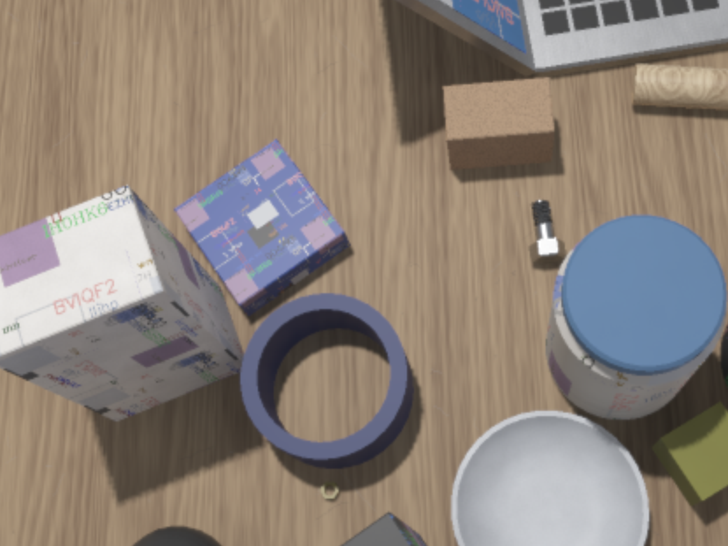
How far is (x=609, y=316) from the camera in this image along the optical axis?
52.1cm

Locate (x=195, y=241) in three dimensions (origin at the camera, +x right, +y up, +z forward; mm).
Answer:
(-103, 19, 674)

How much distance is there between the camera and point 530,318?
66.2 centimetres

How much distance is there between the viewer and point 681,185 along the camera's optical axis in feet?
2.212

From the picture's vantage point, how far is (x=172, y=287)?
53.2cm

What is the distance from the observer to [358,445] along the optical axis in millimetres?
605

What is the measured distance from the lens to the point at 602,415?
0.627 m

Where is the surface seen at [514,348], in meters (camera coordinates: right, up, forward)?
(0.091, -0.045, 0.658)

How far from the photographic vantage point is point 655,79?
0.669 metres

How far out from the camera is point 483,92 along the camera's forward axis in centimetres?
65.5

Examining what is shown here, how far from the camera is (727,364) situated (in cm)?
61.8

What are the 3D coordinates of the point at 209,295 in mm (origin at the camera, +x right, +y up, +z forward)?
(-89, -13, 634)

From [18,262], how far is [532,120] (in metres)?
0.303
